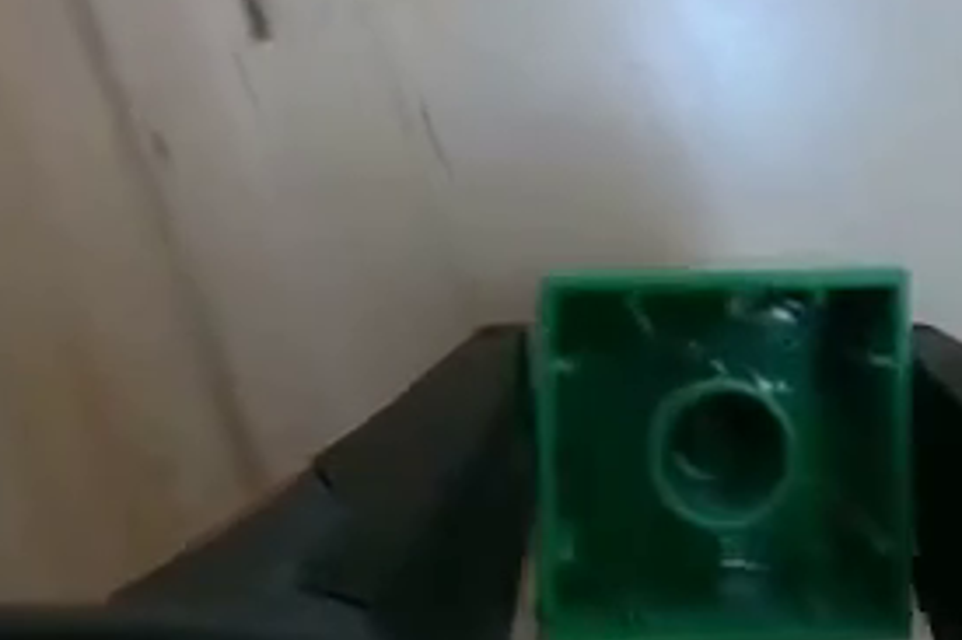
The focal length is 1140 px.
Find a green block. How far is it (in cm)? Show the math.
Pixel: (722, 375)
Edges: (541, 465), (909, 459)
Apparent size = √((909 - 541)² + (465 - 459)²) = 368 px
Real size ≈ 3.0 cm
Distance from the camera = focal length × real size / apparent size = 1140 × 3.0 / 368 = 9.3 cm
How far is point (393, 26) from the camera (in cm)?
11.9
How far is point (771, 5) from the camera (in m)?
0.120
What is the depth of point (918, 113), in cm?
12.0
